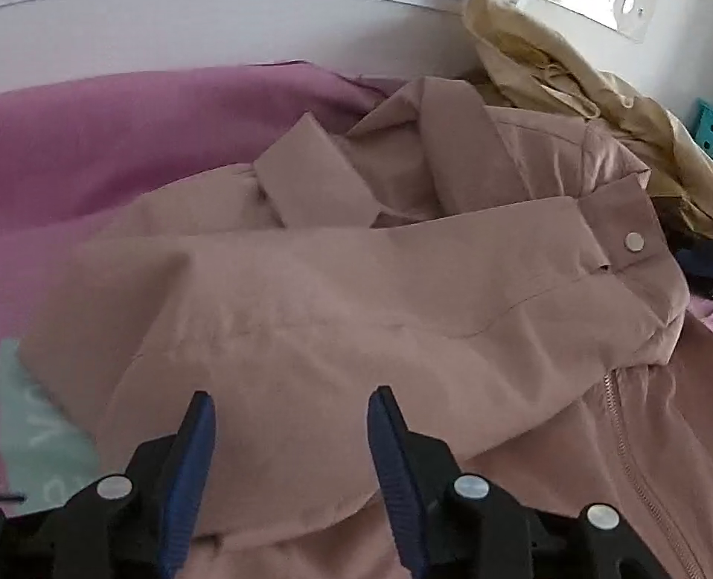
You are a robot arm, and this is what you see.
the spot at pixel [651, 173] z-depth = 37 cm
the spot at pixel [7, 62] observed depth = 23 cm
est. distance the spot at pixel [312, 270] to the spot at pixel [651, 173] = 37 cm
which nearer the spot at pixel [109, 394] vs the spot at pixel [312, 270] = the spot at pixel [109, 394]
the spot at pixel [184, 245] or the spot at pixel [350, 222] farther away = the spot at pixel [350, 222]
